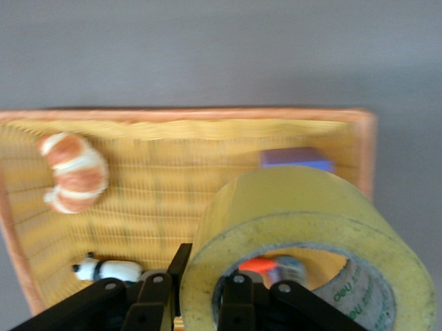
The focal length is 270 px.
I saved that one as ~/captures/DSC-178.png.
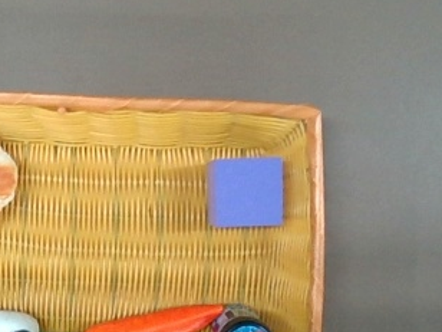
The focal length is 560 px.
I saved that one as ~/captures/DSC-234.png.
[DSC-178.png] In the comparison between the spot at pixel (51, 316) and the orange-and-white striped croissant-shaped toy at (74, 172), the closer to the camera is the spot at pixel (51, 316).
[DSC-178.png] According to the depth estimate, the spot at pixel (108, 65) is 30.5 centimetres from the camera.
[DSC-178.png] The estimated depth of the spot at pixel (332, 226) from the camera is 10.2 centimetres.
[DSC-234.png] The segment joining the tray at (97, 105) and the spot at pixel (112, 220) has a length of 11.9 centimetres.
